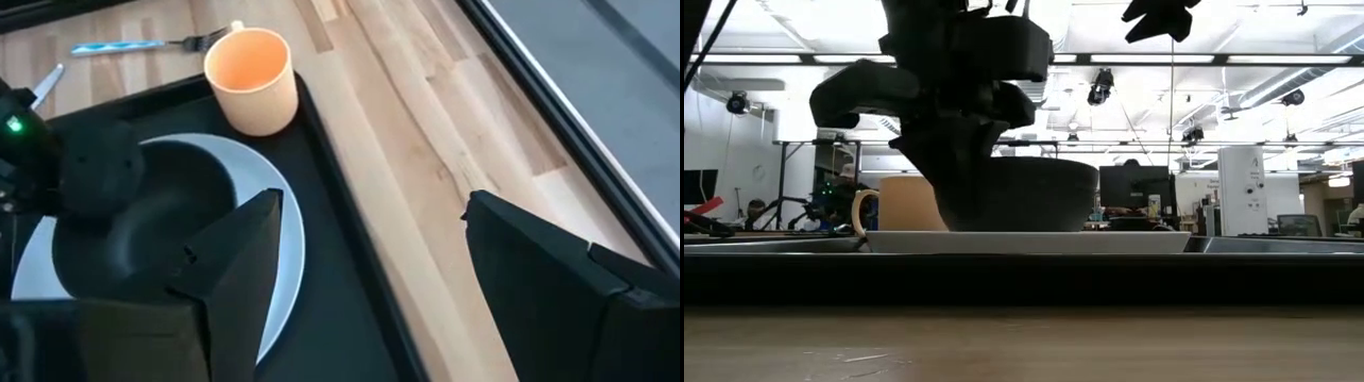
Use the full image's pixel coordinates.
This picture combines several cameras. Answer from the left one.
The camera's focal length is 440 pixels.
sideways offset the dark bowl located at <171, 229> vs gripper 17.8 cm left
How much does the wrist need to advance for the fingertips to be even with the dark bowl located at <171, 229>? 27.0 cm
